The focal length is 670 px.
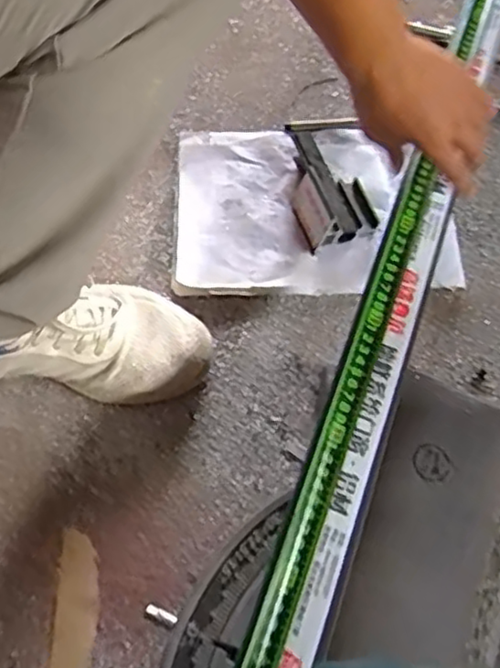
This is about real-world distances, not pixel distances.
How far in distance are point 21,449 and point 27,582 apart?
0.106 meters

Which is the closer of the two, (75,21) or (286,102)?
(75,21)

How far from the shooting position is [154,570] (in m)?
0.571

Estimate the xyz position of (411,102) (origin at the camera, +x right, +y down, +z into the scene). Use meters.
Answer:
(0.130, -0.186, 0.507)

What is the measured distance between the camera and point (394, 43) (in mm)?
476

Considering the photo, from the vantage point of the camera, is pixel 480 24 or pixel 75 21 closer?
pixel 75 21

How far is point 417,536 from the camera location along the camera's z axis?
0.502 m

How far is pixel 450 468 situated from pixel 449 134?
10.52 inches

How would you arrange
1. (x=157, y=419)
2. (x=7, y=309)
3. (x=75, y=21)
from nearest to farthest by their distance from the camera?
(x=75, y=21) < (x=7, y=309) < (x=157, y=419)

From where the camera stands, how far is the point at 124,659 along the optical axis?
54.9cm

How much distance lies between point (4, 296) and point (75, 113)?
0.203 m

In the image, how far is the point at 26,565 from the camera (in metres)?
0.573

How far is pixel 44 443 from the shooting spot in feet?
2.014

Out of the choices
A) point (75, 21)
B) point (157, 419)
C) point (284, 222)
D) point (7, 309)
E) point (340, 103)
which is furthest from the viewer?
point (340, 103)

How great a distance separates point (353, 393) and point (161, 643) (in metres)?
0.241

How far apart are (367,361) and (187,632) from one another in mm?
224

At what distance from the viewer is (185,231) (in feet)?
2.246

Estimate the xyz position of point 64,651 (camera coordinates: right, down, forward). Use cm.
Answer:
(-13.8, 23.3, 55.0)

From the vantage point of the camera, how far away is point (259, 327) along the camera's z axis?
0.654m

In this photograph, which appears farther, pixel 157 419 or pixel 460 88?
pixel 157 419

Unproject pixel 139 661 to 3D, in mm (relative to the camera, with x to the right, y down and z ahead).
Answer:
(-82, 240, 548)

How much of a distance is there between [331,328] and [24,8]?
450mm

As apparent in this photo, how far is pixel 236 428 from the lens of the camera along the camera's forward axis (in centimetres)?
61.6
